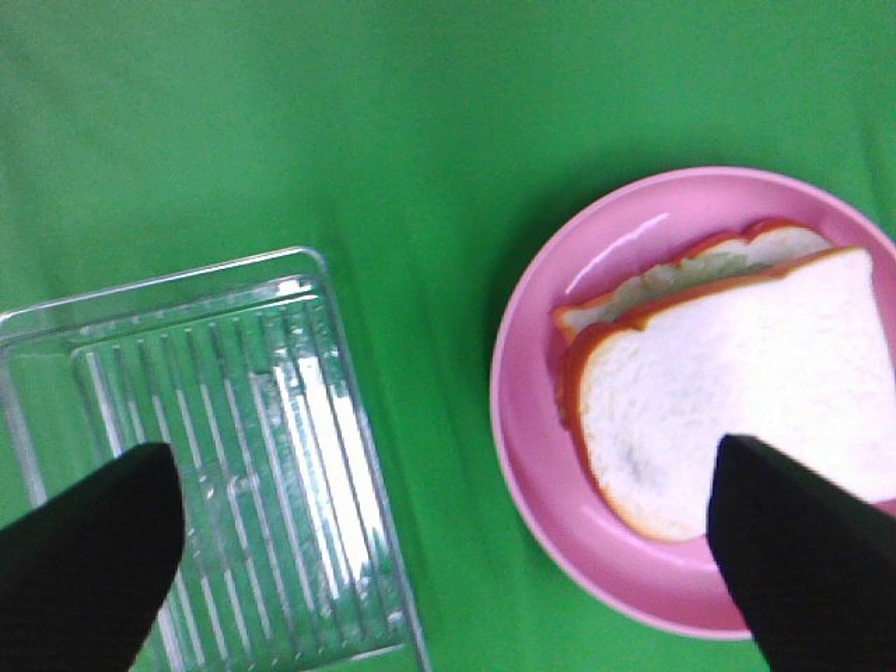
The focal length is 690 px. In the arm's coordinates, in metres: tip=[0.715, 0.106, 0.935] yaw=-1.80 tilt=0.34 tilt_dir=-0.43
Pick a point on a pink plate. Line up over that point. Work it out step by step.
Pink plate: at (667, 587)
Spot straight below the gripper: (403, 359)
Gap right in the picture ≈ 0.121 m
Gap up in the picture ≈ -0.100 m
Picture right, in the arm's axes = (cos(yaw), sin(yaw)) = (cos(-1.80), sin(-1.80)) = (-0.227, -0.974)
Picture up, in the arm's axes = (-sin(yaw), cos(yaw)) = (0.974, -0.227)
Move = gap right × picture right + gap up × picture up = 0.121 × (-0.227, -0.974) + (-0.100) × (0.974, -0.227) = (-0.125, -0.095) m
Goal = tip + move = (0.715, 0.106) + (-0.125, -0.095) = (0.590, 0.011) m
Length of the move = √((-0.125)² + (-0.095)²) = 0.157 m
Lined up before moving (within 0.02 m)? 0.157 ≥ 0.02, so no
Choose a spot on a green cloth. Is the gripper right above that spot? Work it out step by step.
Green cloth: at (417, 140)
Spot straight below the gripper: (403, 359)
Gap right in the picture ≈ 0.005 m
Gap up in the picture ≈ 0.104 m
Picture right, in the arm's axes = (cos(yaw), sin(yaw)) = (cos(-1.80), sin(-1.80)) = (-0.227, -0.974)
Picture up, in the arm's axes = (-sin(yaw), cos(yaw)) = (0.974, -0.227)
Move = gap right × picture right + gap up × picture up = 0.005 × (-0.227, -0.974) + 0.104 × (0.974, -0.227) = (0.100, -0.028) m
Goal = tip + move = (0.715, 0.106) + (0.100, -0.028) = (0.815, 0.078) m
Length of the move = √(0.100² + (-0.028)²) = 0.104 m
Lined up (within 0.02 m)? 0.104 ≥ 0.02, so no
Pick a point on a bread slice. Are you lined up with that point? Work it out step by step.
Bread slice: at (770, 241)
Spot straight below the gripper: (403, 359)
Gap right in the picture ≈ 0.162 m
Gap up in the picture ≈ 0.058 m
Picture right, in the arm's axes = (cos(yaw), sin(yaw)) = (cos(-1.80), sin(-1.80)) = (-0.227, -0.974)
Picture up, in the arm's axes = (-sin(yaw), cos(yaw)) = (0.974, -0.227)
Move = gap right × picture right + gap up × picture up = 0.162 × (-0.227, -0.974) + 0.058 × (0.974, -0.227) = (0.020, -0.171) m
Goal = tip + move = (0.715, 0.106) + (0.020, -0.171) = (0.735, -0.065) m
Length of the move = √(0.020² + (-0.171)²) = 0.172 m
Lined up (within 0.02 m)? 0.172 ≥ 0.02, so no
